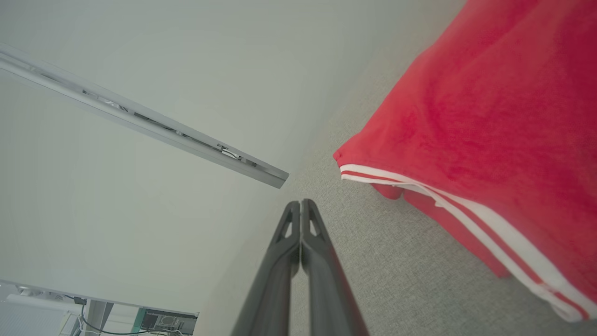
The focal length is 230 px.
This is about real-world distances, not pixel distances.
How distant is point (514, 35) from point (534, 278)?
0.426 ft

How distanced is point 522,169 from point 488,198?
0.068ft

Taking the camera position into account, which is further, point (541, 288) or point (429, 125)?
point (429, 125)

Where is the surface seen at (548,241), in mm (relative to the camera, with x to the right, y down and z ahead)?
(110, 33, 94)

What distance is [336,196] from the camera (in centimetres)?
28.9

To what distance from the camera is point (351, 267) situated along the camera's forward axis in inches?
8.64

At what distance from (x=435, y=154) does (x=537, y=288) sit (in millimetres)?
83

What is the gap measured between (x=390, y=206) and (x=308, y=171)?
19.8 cm

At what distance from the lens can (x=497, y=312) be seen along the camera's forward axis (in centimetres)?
12.3

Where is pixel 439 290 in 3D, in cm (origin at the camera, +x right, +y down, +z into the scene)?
(9.7, 8.4, 15.2)

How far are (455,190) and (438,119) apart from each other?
0.049 metres

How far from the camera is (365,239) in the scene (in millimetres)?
220

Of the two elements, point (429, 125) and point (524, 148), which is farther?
point (429, 125)

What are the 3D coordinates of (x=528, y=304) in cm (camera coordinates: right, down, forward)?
(12.2, 7.2, 11.3)

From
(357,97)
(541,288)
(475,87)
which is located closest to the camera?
(541,288)

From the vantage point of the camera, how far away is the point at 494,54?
0.434ft

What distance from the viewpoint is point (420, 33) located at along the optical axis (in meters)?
0.292

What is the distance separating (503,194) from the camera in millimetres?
115

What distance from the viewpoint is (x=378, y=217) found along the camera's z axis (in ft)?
0.718

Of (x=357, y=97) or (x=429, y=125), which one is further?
(x=357, y=97)

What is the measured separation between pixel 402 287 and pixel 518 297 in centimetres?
7.2

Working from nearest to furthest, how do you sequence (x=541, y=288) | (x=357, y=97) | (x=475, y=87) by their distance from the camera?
(x=541, y=288)
(x=475, y=87)
(x=357, y=97)

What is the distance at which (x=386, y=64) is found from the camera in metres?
0.336
